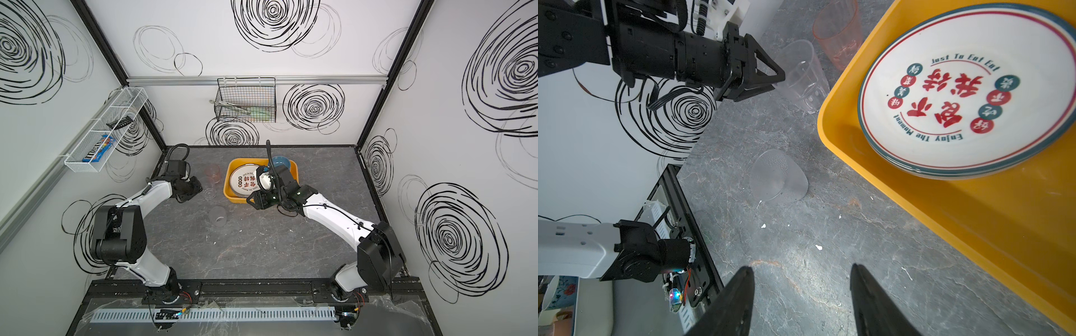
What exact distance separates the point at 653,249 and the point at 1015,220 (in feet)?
1.676

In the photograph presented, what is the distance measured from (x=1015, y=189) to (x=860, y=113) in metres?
0.178

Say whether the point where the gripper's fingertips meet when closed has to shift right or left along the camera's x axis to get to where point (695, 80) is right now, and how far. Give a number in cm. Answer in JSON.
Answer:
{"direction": "left", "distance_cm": 13.7}

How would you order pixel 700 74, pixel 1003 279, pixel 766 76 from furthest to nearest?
pixel 766 76
pixel 700 74
pixel 1003 279

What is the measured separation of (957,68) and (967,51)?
0.073 feet

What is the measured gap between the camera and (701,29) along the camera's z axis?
258 mm

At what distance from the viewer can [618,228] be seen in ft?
1.040

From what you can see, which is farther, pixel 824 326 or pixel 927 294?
pixel 824 326

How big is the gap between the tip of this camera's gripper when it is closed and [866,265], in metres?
0.189

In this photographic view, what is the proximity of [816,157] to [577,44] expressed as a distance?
0.294 metres

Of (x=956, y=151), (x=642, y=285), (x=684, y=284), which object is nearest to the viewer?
(x=956, y=151)

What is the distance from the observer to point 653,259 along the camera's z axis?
338 mm

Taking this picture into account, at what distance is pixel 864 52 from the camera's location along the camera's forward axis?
0.842ft

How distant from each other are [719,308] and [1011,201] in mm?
275

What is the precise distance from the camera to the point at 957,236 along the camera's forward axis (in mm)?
154

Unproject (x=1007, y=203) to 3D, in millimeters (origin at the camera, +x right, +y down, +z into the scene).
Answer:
(212, 35, 192)

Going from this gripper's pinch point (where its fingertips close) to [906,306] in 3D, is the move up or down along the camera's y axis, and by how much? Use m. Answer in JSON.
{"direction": "down", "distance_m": 0.099}

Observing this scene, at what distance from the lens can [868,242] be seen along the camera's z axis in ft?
0.829

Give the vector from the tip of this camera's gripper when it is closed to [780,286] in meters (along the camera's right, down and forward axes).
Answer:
(-0.032, 0.129, 0.206)

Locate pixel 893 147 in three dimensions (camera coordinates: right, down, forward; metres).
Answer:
(0.113, -0.022, 0.231)

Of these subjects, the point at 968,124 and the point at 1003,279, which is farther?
the point at 968,124

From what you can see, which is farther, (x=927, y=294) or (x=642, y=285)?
(x=642, y=285)

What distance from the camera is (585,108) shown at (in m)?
0.437

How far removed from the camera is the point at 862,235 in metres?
0.259

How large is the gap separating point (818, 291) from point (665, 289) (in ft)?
1.279

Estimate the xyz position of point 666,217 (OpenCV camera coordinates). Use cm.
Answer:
(-33.3, 11.7, 46.6)

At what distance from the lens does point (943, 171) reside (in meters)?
0.191
